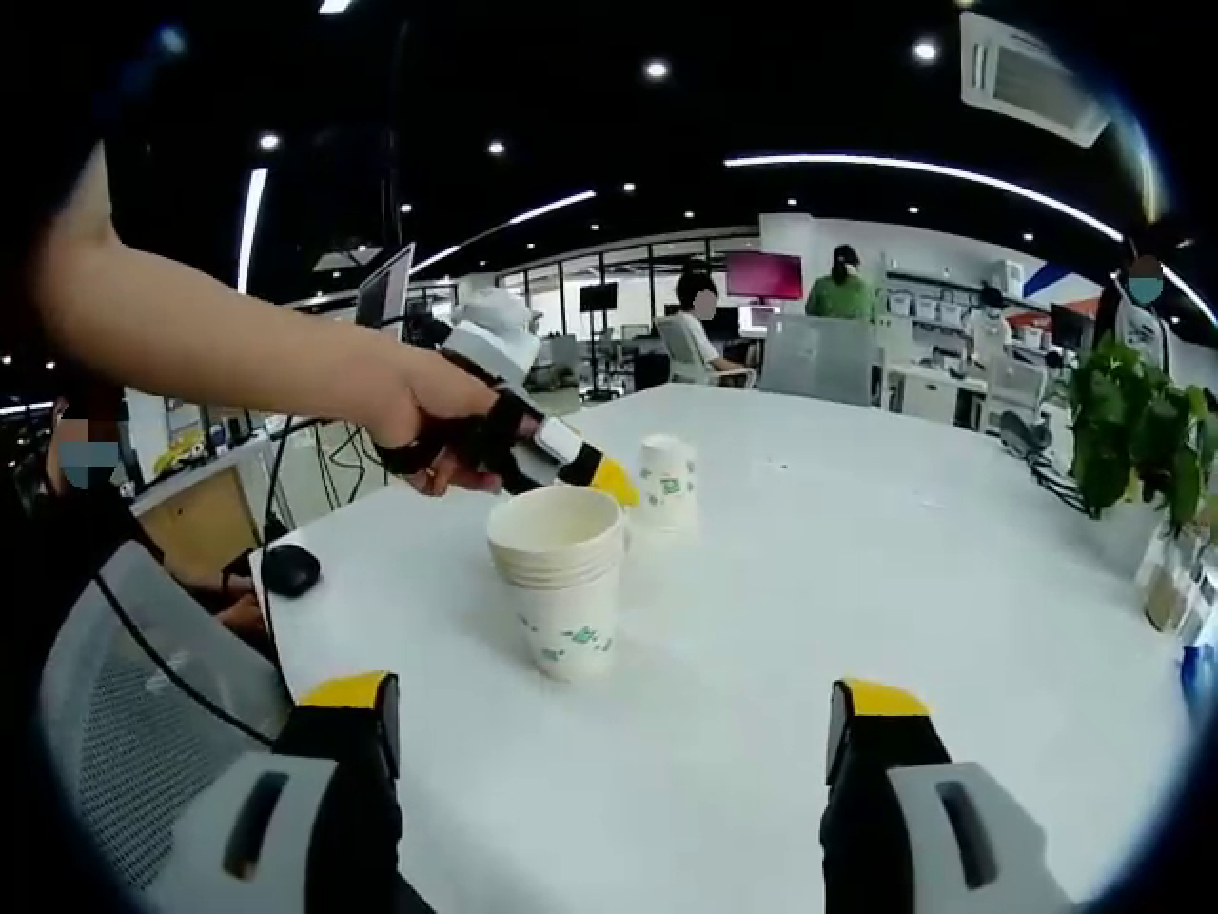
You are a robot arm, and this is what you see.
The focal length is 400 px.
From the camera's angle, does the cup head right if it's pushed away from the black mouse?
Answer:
yes
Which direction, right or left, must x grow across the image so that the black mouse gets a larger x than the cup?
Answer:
left
